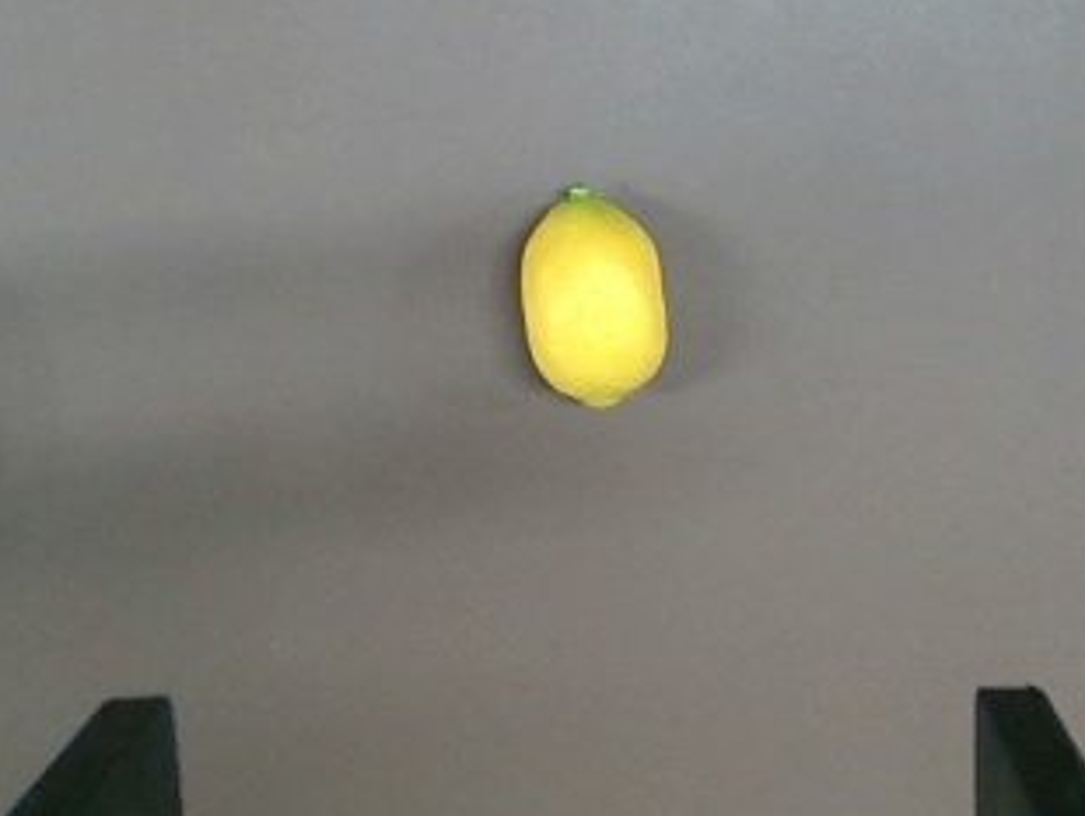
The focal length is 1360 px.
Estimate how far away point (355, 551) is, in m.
0.617
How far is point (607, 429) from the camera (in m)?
0.613
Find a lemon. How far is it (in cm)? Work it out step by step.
Location: (596, 313)
Opposite edges: (583, 186), (603, 409)
Apparent span = √((603 − 583)² + (409 − 186)²) = 224 px
Physical span ≈ 9.3 cm
Distance = focal length × physical span / apparent span = 1360 × 9.3 / 224 = 56.5 cm
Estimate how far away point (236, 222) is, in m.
0.597
